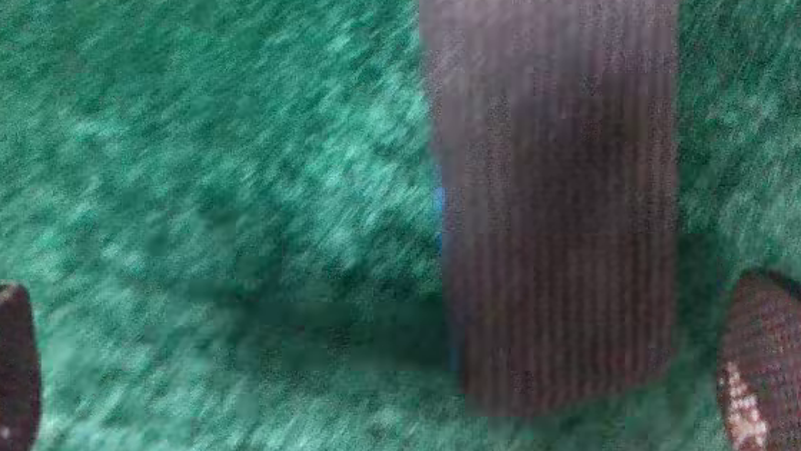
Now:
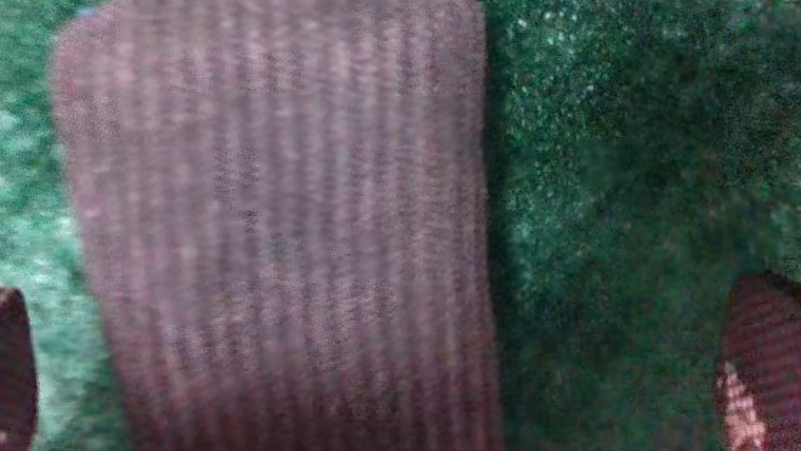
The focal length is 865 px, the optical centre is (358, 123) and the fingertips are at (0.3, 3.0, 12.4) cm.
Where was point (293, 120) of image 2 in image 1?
[576, 15]
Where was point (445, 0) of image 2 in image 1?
out of view
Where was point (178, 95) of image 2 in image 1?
[508, 1]
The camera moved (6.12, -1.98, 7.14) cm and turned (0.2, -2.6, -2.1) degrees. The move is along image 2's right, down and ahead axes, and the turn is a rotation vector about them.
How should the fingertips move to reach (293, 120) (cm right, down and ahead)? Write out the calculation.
Match in image 1: (576, 15)
Lens distortion: small
Corrected for the turn = (576, 15) rotated by (-0.2, 2.6, 2.1) degrees = (622, 26)
Parallax in x = 622 − 293 = 329 px
Pixels from centre = 622 − 358 = 264 px
Depth = (focal length × move right − pixels from centre × move ahead) / parallax = (865 × 6.12 − 264 × 7.14) / 329 = (5293.8 − 1884.96) / 329 = 3408.84 / 329 = 10.4 cm
Right of the camera = (x − centre x) × depth / focal length = (293 − 358) × 10.4 / 865 = -0.8 cm
Down from the camera = (y − centre y) × depth / focal length = (120 − 123) × 10.4 / 865 = 0.0 cm
From the fingertips = (right, down, depth) − fingertips = (-0.8, 0.0, 10.4) − (0.3, 3.0, 12.4) = (-1.1, -3.0, -2.0) cm
If I closed now, would that point be between the fingertips? no
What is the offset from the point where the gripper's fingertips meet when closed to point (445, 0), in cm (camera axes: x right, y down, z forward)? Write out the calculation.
Match in image 1: out of view, so can't triangulate
Depth ≈ 10.6 cm
Right of the camera = (x − centre x) × depth / focal length = (445 − 358) × 10.6 / 865 = 1.1 cm
Down from the camera = (y − centre y) × depth / focal length = (0 − 123) × 10.6 / 865 = -1.5 cm
From the fingertips = (right, down, depth) − fingertips = (1.1, -1.5, 10.6) − (0.3, 3.0, 12.4) = (0.8, -4.5, -1.8) cm
If I closed now, would that point be between the fingertips? no
